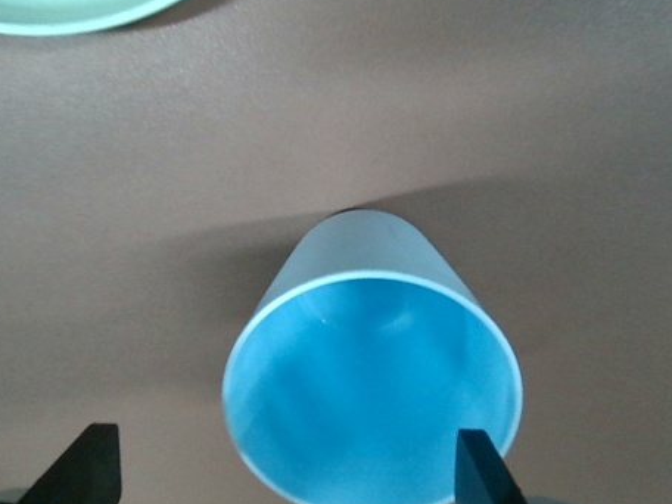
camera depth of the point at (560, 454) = 25.7 centimeters.
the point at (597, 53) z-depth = 19.4 centimeters.
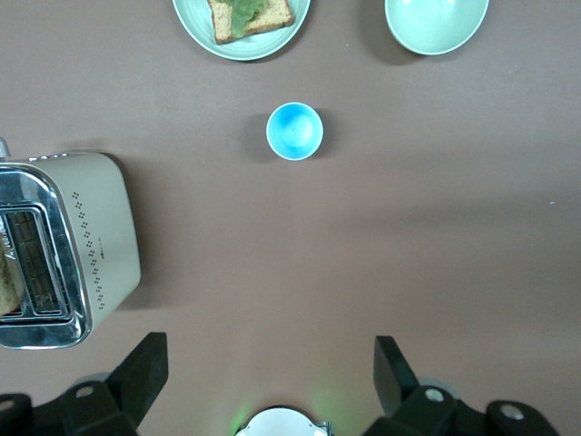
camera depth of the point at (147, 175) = 58.5 centimeters.
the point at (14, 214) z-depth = 42.3 centimeters.
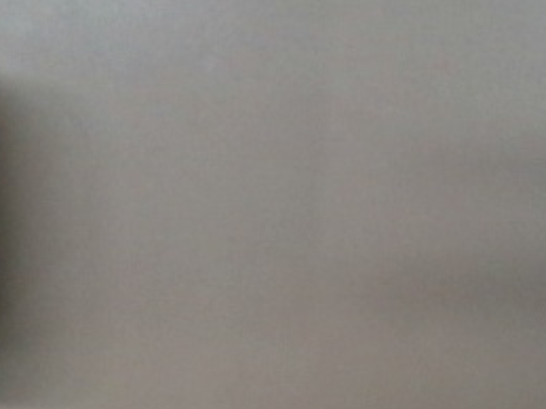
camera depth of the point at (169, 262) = 65.6 centimeters.
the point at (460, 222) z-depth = 64.3 centimeters.
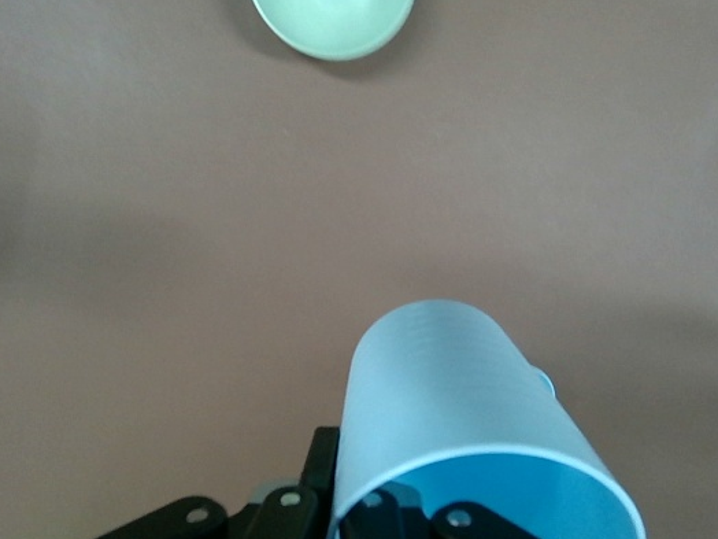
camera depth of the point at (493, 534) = 10.4 centimeters.
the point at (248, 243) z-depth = 51.0 centimeters.
